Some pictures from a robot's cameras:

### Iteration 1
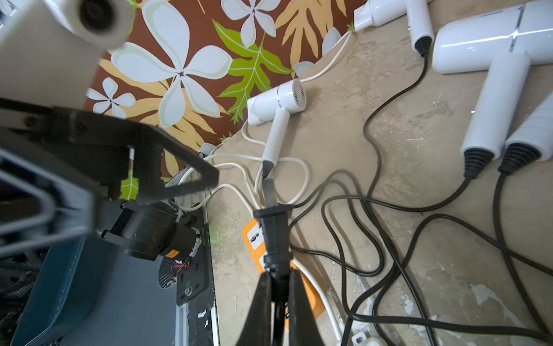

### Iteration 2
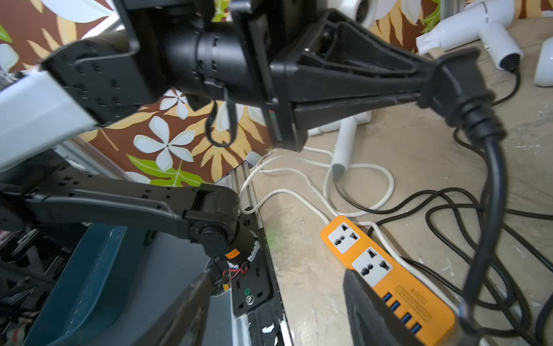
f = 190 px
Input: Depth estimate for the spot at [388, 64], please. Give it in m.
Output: 0.116 m
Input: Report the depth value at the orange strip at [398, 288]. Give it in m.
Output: 0.211 m
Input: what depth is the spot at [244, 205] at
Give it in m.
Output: 0.487 m
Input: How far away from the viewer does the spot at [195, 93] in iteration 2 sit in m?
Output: 0.169 m
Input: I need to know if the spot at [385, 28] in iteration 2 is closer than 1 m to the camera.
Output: yes
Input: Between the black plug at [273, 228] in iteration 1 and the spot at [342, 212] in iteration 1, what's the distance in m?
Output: 0.227 m
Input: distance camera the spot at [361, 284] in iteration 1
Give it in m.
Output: 0.233 m
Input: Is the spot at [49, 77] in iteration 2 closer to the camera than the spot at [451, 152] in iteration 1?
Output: yes
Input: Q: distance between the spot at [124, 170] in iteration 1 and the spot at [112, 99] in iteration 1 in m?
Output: 0.448 m
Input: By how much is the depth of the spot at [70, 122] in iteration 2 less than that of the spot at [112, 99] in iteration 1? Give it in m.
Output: 0.295 m
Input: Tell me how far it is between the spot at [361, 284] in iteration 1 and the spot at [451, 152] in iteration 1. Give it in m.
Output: 0.198 m
